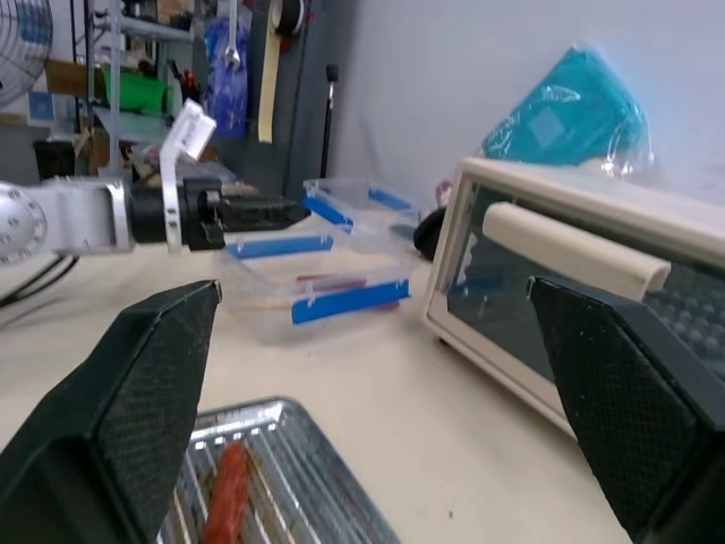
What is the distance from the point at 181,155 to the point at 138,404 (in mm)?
360

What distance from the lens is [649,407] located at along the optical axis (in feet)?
0.206

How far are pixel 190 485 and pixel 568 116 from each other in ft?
2.283

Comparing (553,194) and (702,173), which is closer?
(553,194)

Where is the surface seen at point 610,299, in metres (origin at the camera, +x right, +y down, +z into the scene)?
(0.045, 0.005, 0.078)

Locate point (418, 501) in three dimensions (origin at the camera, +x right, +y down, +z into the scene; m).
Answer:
(0.040, 0.145, 0.283)

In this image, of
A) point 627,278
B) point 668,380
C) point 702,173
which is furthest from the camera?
point 702,173

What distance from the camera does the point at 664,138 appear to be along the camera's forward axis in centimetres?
61.2

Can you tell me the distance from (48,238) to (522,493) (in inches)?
15.08

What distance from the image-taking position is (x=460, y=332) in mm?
421

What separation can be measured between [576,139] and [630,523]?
709 mm

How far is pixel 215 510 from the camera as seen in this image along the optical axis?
23.1 centimetres

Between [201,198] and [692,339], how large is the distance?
362 mm

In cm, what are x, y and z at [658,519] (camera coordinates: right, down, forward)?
(4.2, 3.5, 6.2)

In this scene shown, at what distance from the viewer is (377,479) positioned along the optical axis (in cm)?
29.2

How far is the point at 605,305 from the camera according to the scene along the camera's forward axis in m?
0.076

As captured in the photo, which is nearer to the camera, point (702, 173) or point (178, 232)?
point (178, 232)

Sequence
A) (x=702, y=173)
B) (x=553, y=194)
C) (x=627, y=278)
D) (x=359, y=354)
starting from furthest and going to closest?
(x=702, y=173) → (x=359, y=354) → (x=553, y=194) → (x=627, y=278)

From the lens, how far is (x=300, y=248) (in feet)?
1.741

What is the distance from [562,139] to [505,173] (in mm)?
389

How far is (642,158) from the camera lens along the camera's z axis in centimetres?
62.5

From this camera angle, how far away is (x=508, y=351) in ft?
1.247

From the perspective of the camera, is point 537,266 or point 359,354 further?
point 359,354
